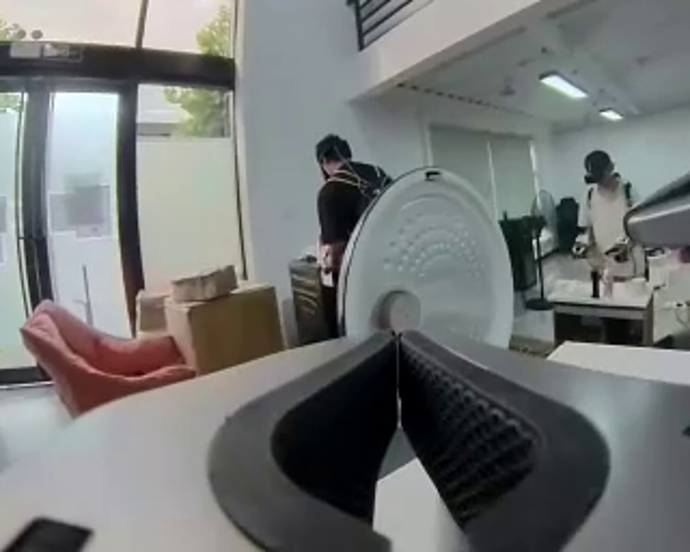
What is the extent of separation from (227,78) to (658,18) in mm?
4028

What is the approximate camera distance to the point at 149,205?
8.276 feet

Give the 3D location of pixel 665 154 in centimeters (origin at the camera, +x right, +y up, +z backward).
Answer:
(502.7, 154.5, -341.6)

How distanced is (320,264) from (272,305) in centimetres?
46.9

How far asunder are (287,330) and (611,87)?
16.253 feet

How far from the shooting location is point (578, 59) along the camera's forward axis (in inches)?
90.22

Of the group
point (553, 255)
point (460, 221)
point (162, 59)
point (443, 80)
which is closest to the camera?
point (460, 221)

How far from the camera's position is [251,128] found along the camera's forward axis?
261.6 cm

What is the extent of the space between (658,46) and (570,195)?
3.356 m

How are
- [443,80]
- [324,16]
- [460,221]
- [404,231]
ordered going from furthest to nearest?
[443,80] → [324,16] → [460,221] → [404,231]

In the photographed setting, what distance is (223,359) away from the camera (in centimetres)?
170.4

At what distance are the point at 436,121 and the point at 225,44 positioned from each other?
2.697m

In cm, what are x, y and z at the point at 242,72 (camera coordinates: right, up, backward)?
(-98.1, 174.6, -248.2)

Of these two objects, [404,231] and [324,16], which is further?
[324,16]

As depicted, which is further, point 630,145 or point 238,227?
point 630,145

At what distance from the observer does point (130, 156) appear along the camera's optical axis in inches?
92.92

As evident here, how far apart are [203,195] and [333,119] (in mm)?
1432

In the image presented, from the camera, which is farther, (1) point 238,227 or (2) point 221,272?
(1) point 238,227

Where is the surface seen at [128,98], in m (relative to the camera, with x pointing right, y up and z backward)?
(-1.896, 1.349, -2.247)

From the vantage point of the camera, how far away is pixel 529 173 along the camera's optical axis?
16.589 ft

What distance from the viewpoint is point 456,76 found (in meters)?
3.017

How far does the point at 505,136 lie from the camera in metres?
4.620

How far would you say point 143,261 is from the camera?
256.2 centimetres
